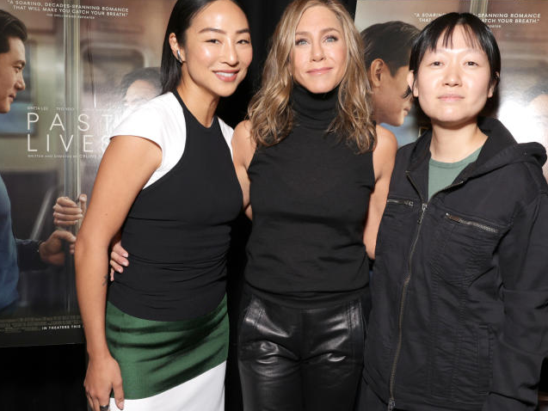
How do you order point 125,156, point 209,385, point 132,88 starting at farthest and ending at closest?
point 132,88 > point 209,385 > point 125,156

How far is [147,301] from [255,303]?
342 millimetres

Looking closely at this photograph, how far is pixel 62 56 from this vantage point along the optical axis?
2063mm

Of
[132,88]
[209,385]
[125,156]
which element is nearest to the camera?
[125,156]

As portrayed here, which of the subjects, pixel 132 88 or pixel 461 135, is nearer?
pixel 461 135

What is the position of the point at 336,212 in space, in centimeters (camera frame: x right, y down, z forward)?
(20, 2, 168)

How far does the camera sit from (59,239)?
2.17 metres

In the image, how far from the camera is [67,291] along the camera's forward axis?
7.29ft

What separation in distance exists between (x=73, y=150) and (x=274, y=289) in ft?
3.35

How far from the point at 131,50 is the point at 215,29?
650 millimetres

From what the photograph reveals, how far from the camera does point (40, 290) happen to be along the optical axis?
7.17 ft

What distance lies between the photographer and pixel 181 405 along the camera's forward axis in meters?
1.66

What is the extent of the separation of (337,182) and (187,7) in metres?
0.70

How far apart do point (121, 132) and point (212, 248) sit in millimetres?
438

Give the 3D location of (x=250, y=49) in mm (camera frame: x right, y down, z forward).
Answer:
(-72, -488, 1677)

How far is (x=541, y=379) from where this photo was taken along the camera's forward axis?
1.94 meters

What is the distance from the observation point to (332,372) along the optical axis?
1682mm

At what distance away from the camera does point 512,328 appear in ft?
4.40

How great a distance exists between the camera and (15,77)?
204 centimetres

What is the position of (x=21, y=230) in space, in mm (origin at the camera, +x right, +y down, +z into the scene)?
(-985, 95, 2138)

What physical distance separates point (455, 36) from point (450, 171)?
14.7 inches

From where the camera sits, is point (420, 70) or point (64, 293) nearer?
point (420, 70)

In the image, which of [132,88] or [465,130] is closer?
[465,130]
